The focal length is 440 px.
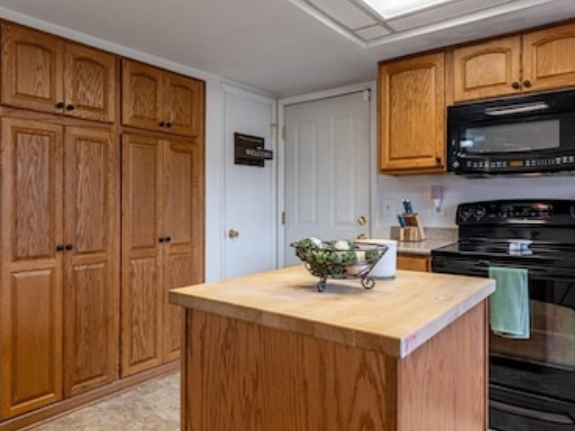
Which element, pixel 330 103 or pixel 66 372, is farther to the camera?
pixel 330 103

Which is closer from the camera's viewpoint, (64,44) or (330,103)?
(64,44)

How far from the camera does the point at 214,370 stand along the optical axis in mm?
1187

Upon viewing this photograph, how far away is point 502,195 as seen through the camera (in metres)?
3.00

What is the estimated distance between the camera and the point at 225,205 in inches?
141

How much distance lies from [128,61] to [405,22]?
66.9 inches

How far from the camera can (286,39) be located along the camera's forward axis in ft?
8.83

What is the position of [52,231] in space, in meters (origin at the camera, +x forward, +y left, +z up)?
(2.34, 1.31, -0.09)

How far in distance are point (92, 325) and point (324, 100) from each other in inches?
102

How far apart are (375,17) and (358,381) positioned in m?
2.13

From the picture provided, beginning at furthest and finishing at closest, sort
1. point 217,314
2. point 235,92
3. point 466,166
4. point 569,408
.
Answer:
point 235,92, point 466,166, point 569,408, point 217,314

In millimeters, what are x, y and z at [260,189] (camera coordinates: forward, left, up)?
(3934, 260, 235)

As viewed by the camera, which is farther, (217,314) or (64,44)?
(64,44)

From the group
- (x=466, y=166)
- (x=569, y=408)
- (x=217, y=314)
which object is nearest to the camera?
(x=217, y=314)

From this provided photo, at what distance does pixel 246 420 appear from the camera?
114 cm

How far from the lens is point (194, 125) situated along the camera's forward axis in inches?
128

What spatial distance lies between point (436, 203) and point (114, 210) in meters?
2.20

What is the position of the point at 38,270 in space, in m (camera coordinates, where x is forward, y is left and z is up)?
(2.29, 1.36, -0.30)

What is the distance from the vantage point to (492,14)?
2419mm

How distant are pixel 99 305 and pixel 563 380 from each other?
8.20 feet

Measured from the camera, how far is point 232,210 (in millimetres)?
3651

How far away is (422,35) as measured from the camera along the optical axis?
8.71 feet

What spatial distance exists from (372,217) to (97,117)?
2.18 metres
